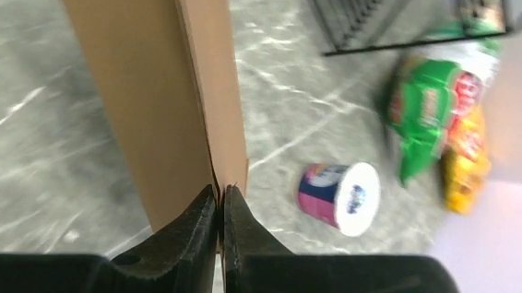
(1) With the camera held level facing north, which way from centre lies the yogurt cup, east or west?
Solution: east
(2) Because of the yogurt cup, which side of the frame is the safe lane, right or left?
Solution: left
